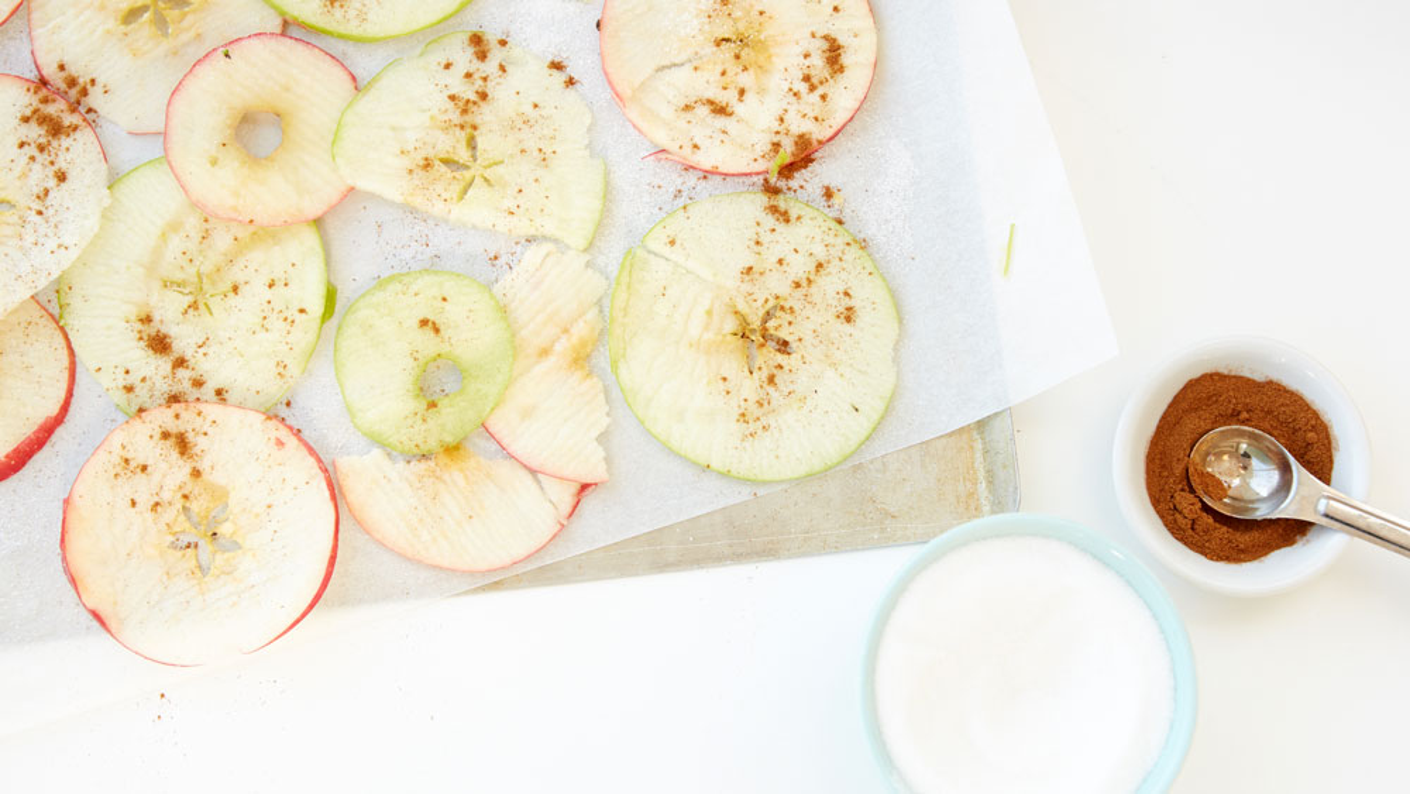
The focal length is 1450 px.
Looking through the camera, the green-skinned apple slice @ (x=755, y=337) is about 398 millimetres away.
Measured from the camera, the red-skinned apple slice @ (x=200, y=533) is 399 millimetres away.
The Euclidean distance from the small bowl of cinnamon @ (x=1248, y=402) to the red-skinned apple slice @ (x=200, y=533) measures 286 millimetres.
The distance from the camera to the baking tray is 404 millimetres.
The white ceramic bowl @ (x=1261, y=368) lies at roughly 384 millimetres from the camera.
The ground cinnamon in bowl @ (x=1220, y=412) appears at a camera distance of 385 millimetres.
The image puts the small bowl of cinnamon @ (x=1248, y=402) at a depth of 384 millimetres.
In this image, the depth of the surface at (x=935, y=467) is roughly 403 millimetres.
